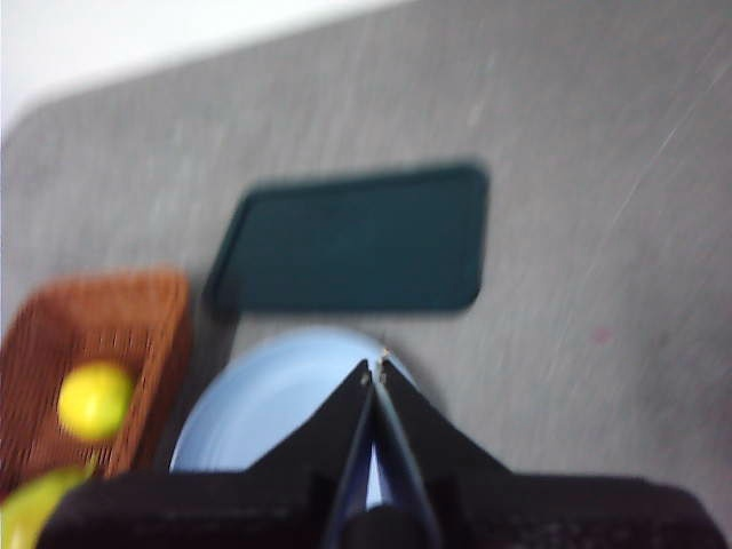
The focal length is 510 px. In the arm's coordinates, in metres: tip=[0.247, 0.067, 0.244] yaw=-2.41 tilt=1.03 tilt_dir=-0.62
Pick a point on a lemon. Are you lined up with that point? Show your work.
Lemon: at (95, 399)
Where the gripper would land if lowered vertically: (504, 547)
Gap right in the picture ~ -0.306 m
Gap up in the picture ~ 0.111 m
Picture right, in the arm's axes = (cos(yaw), sin(yaw)) = (cos(-2.41), sin(-2.41)) = (-0.744, -0.668)
Picture up, in the arm's axes = (-sin(yaw), cos(yaw)) = (0.668, -0.744)
Move = gap right * picture right + gap up * picture up = -0.306 * (-0.744, -0.668) + 0.111 * (0.668, -0.744) = (0.302, 0.122) m
Goal = tip + move = (0.247, 0.067) + (0.302, 0.122) = (0.549, 0.189) m
Distance to move = sqrt(0.302**2 + 0.122**2) = 0.326 m
Lined up (within 0.02 m)? 0.326 >= 0.02, so no
